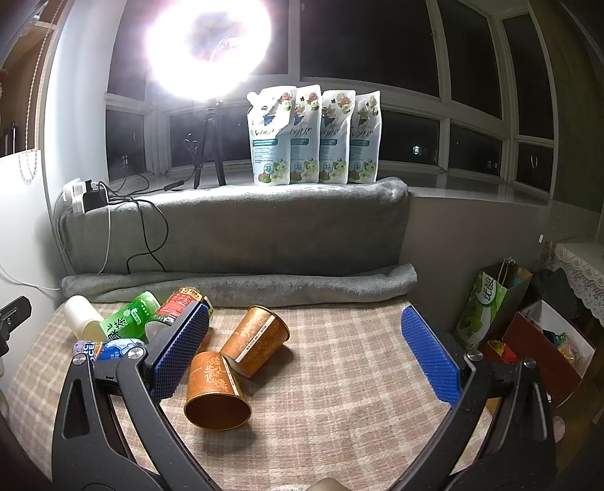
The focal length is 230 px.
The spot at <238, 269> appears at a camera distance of 0.425 m.
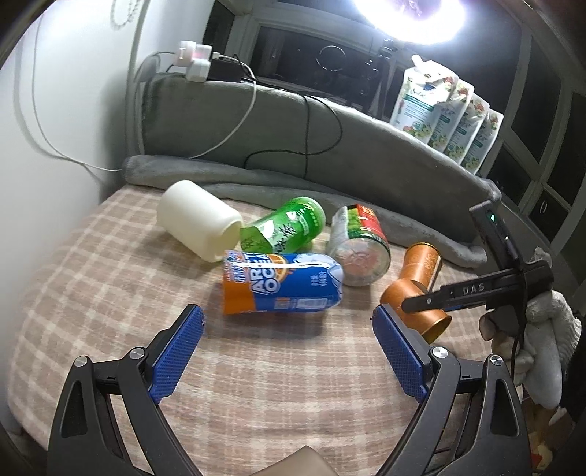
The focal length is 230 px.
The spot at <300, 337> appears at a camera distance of 0.223 m.
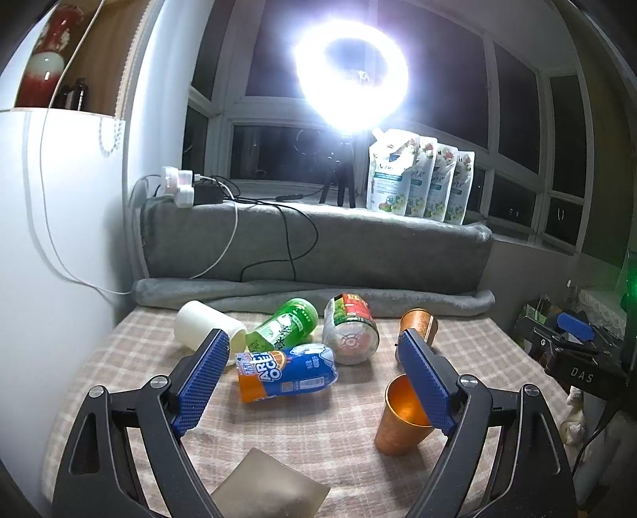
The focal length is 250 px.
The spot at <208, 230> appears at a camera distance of 0.439 m.
